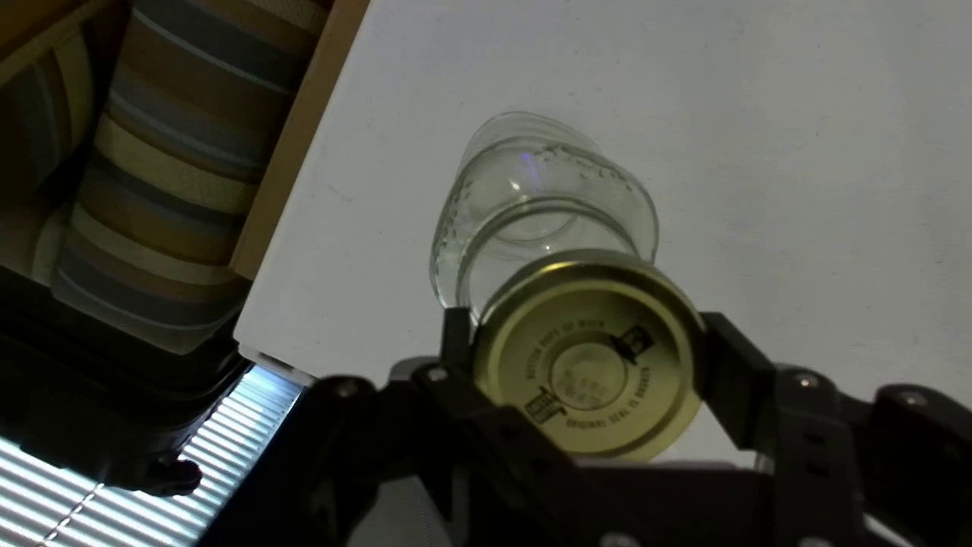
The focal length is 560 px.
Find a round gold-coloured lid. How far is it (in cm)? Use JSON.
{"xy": [588, 333], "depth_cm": 14.7}
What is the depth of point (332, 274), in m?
0.359
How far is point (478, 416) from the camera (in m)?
0.099
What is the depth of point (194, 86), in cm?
36.3
